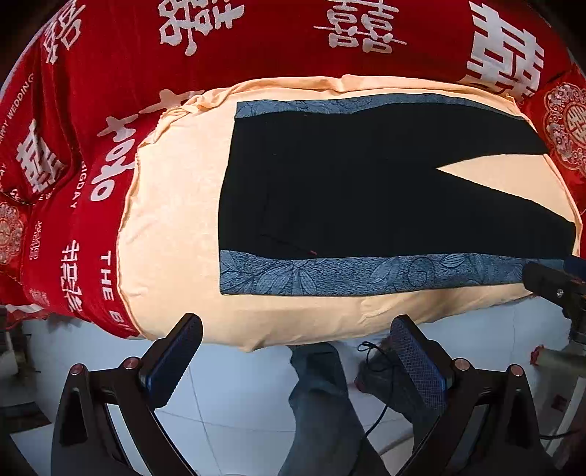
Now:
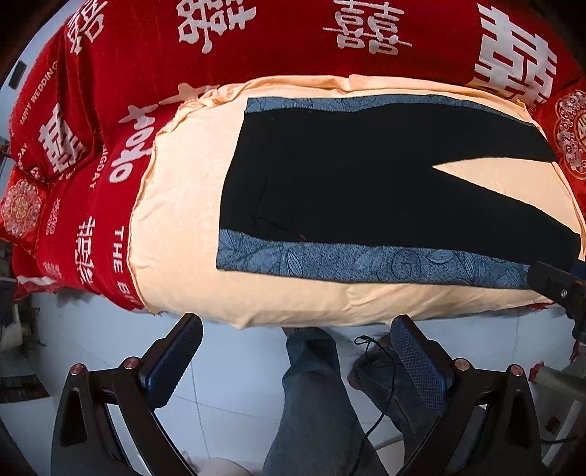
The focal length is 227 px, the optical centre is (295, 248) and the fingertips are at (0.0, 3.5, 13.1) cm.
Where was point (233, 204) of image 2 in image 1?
[232, 221]
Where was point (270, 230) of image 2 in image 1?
[275, 247]
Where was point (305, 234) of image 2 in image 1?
[315, 250]
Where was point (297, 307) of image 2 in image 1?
[310, 326]
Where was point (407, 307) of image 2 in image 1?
[420, 312]
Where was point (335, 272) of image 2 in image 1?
[351, 287]
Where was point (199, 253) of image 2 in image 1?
[198, 276]
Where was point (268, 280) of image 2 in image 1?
[279, 301]
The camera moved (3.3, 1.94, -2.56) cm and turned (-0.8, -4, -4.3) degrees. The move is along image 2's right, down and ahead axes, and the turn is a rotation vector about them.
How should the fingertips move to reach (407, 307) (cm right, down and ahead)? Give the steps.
Match in image 1: (420, 312)
Lens distortion: too large to triangulate
Depth by eye ~ 31.7 cm
Right of the camera ~ 17.7 cm
Down from the camera ~ 9.3 cm
From the fingertips = (right, down, depth) - fingertips = (17.7, 9.3, 31.7) - (0.0, 3.5, 13.1) = (17.7, 5.8, 18.6) cm
Between the fingers? no
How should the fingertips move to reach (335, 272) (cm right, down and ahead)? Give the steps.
Match in image 1: (351, 287)
Lens distortion: small
With the camera's turn undone = (351, 287) rotated by (0.8, 4, 4.3) degrees = (365, 289)
Parallax in x = 365 - 335 = 30 px
Pixels from centre = 365 - 295 = 70 px
Depth = (focal length * move right - pixels from centre * move ahead) / parallax = (227 * 3.3 - 70 * (-2.56)) / 30 = (749.1 - (-179.2)) / 30 = 928.3 / 30 = 30.9 cm
Right of the camera ~ 5.6 cm
Down from the camera ~ 3.4 cm
From the fingertips = (right, down, depth) - fingertips = (5.6, 3.4, 30.9) - (0.0, 3.5, 13.1) = (5.6, -0.1, 17.8) cm
Between the fingers? no
